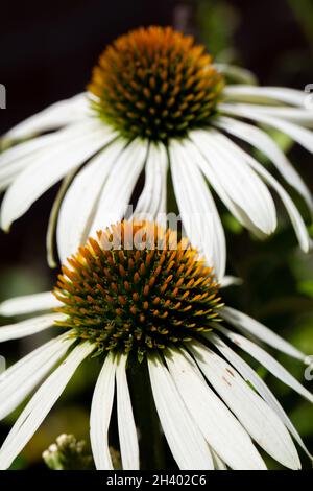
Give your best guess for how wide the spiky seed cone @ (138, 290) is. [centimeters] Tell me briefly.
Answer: Side to side, the width of the spiky seed cone @ (138, 290) is about 3.5 centimetres.
